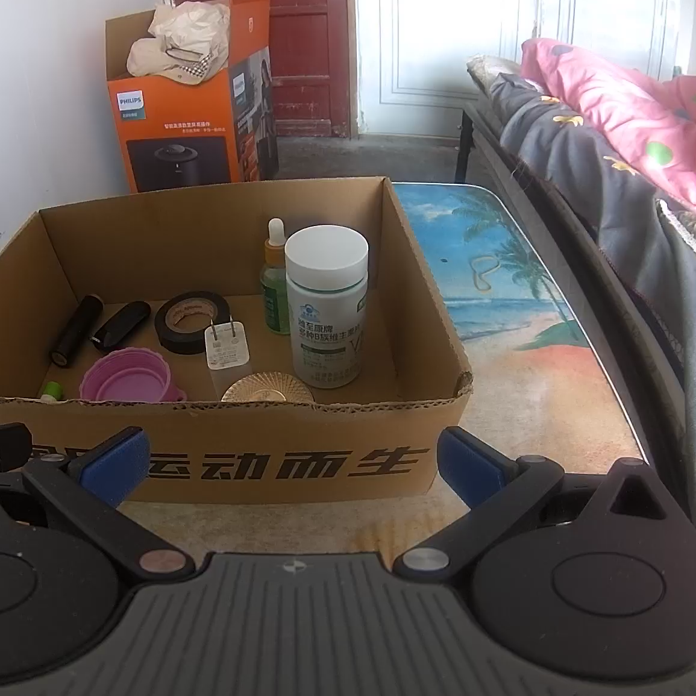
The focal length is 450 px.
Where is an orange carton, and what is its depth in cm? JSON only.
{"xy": [177, 135], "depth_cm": 126.0}
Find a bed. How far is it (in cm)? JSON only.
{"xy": [660, 171], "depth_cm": 48.3}
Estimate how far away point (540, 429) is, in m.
0.282
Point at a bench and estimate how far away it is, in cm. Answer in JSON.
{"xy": [515, 297], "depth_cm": 38.9}
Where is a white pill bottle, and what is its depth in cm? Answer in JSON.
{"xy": [328, 304], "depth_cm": 26.9}
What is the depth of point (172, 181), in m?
1.383
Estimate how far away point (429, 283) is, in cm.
23.1
